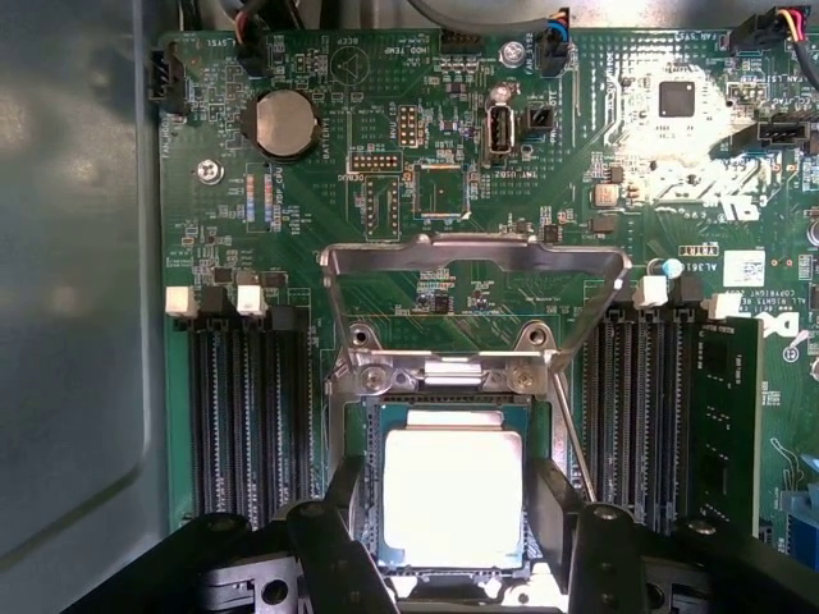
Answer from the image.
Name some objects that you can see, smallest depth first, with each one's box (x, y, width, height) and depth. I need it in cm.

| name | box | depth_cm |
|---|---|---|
| silver screw | [513, 370, 21, 19] | 15.7 |
| black RAM slot | [613, 321, 20, 188] | 15.7 |
| silver screw | [361, 366, 25, 25] | 15.7 |
| black RAM slot | [188, 329, 23, 188] | 15.7 |
| silver screw | [499, 41, 27, 27] | 15.7 |
| black square chip | [659, 82, 37, 36] | 15.8 |
| black RAM slot | [632, 321, 21, 202] | 15.8 |
| black RAM slot | [645, 321, 20, 210] | 15.8 |
| green motherboard | [160, 29, 659, 521] | 15.8 |
| black RAM slot | [214, 330, 23, 183] | 15.9 |
| black RAM slot | [584, 326, 20, 170] | 15.9 |
| black RAM slot | [598, 321, 21, 180] | 15.9 |
| silver screw | [196, 159, 28, 26] | 16.0 |
| black RAM slot | [279, 331, 33, 168] | 16.0 |
| black RAM slot | [260, 333, 23, 189] | 16.2 |

